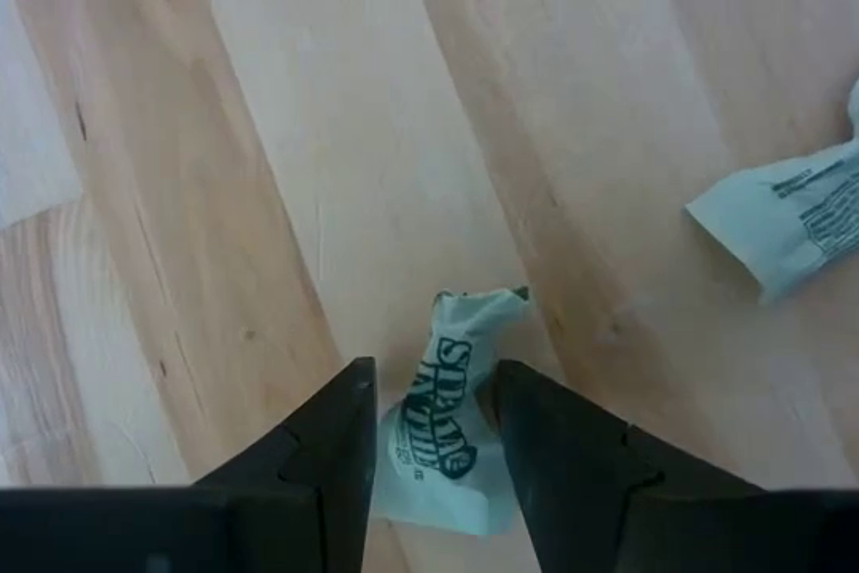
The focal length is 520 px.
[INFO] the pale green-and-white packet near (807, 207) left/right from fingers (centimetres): right: 6.6
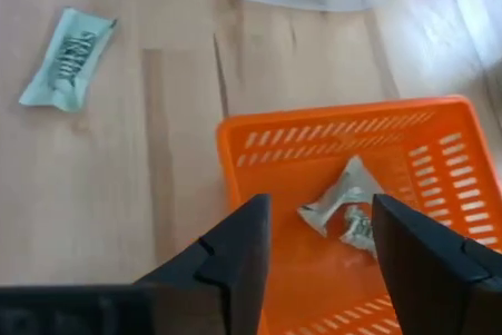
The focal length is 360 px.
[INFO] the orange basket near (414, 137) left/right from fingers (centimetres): right: 6.8
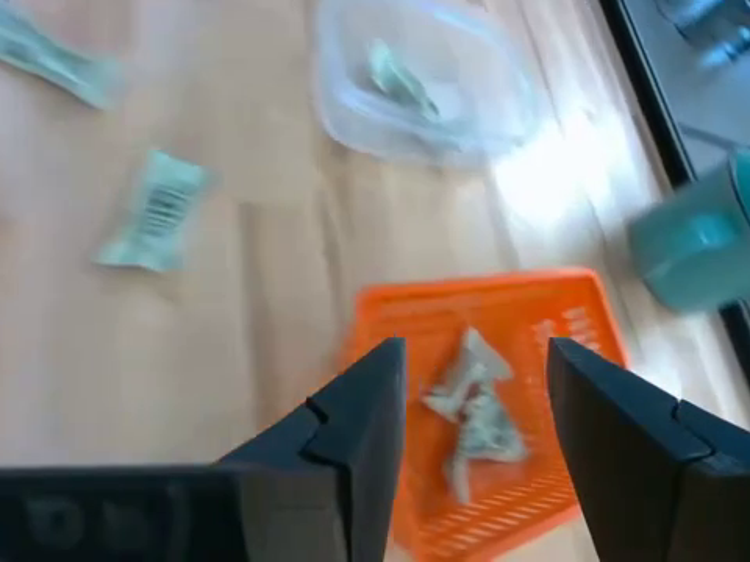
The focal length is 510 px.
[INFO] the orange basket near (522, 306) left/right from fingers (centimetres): right: 3.6
